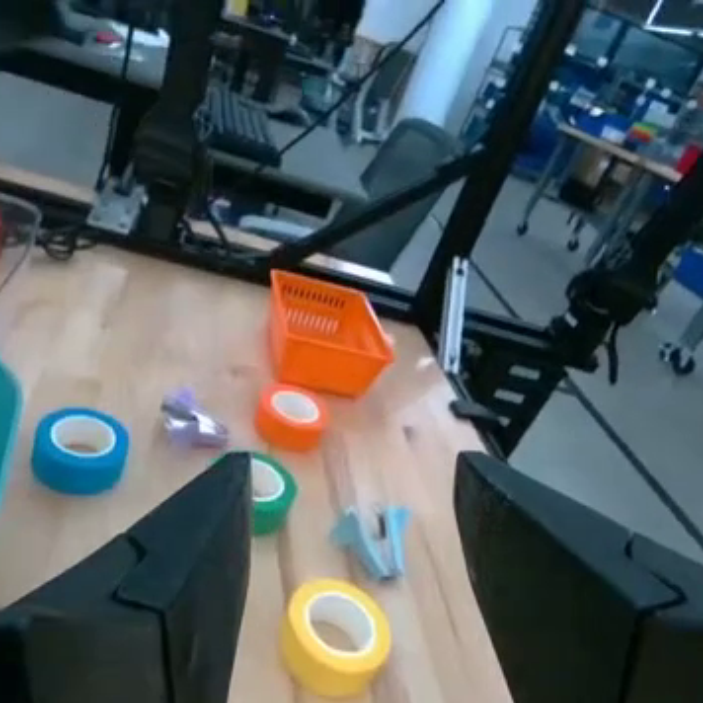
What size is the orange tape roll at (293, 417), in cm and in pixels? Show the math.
Real size ~ 5.7 cm
Edge pixels: (258, 410), (325, 427)
Size in pixels = sqrt((325 - 258)**2 + (427 - 410)**2) = 69 px
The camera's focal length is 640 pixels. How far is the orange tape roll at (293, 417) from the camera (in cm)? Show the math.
Distance from the camera = focal length * real size / size in pixels = 640 * 5.7 / 69 = 52.9 cm
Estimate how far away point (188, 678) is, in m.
0.067
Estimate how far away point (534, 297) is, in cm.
394.2
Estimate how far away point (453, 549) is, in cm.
48.6
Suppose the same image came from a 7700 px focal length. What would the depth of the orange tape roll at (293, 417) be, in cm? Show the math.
Distance from the camera = focal length * real size / size in pixels = 7700 * 5.7 / 69 = 636.1 cm
